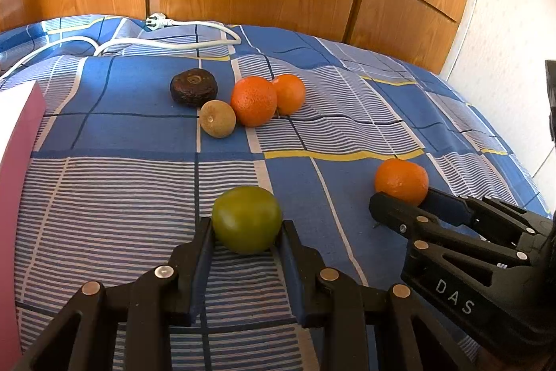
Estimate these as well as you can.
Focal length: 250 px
The green fruit at <246, 214> width in cm?
3.1 cm.
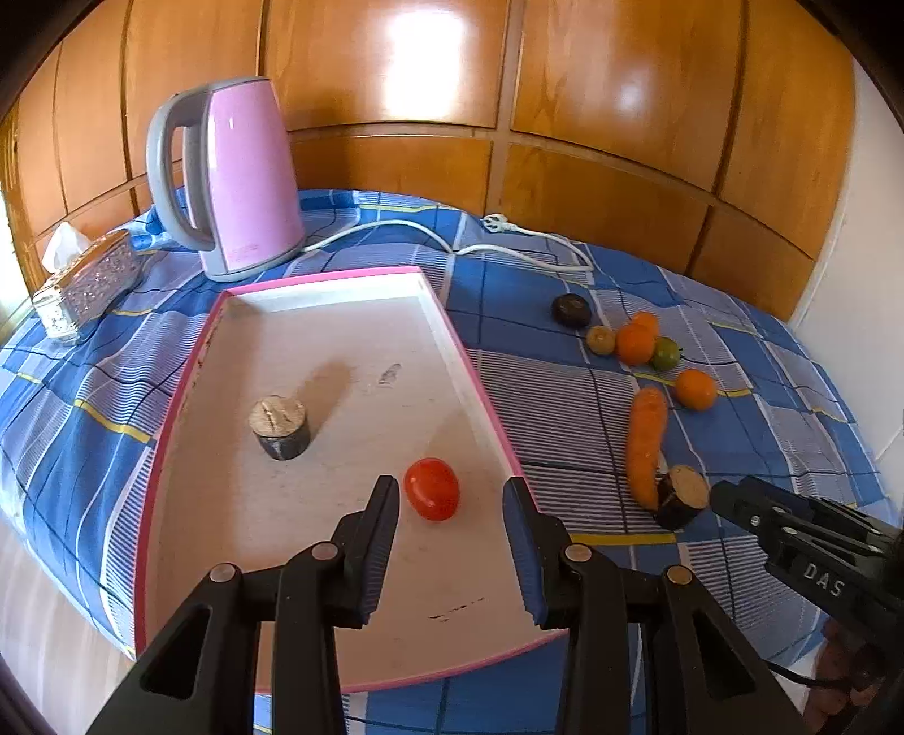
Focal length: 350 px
The red tomato at <431, 485> width in cm?
2.4 cm.
